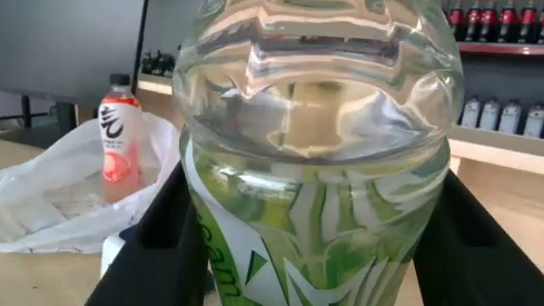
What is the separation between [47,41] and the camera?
3.319ft

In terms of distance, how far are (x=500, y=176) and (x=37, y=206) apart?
0.661 metres

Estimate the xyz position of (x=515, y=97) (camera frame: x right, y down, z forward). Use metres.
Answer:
(1.106, -0.253, 1.605)

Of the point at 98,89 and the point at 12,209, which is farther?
the point at 98,89

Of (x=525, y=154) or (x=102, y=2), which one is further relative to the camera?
(x=102, y=2)

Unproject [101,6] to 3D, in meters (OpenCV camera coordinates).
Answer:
(-0.421, -0.364, 0.900)

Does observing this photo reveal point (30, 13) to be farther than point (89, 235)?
Yes

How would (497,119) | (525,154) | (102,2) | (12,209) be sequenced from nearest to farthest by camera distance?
1. (525,154)
2. (12,209)
3. (102,2)
4. (497,119)

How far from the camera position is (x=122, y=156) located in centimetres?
59.9

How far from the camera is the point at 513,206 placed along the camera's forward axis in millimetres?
447

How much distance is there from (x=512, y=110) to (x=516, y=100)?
136mm

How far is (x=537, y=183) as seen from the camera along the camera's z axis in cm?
42.1

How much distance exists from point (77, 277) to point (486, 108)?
166.6 cm

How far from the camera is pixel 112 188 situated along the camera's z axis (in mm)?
610

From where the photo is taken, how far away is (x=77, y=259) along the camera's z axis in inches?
17.67

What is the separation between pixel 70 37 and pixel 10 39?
0.261 meters

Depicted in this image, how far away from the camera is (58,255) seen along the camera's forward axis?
45.7cm

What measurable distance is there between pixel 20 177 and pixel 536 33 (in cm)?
184.0

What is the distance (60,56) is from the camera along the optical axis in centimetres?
100.1

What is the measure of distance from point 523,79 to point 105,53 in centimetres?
167.7

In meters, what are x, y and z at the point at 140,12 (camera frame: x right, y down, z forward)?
(-0.302, -0.324, 0.837)

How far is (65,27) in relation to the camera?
3.190 ft

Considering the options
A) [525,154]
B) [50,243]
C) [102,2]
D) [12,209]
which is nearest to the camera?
[525,154]
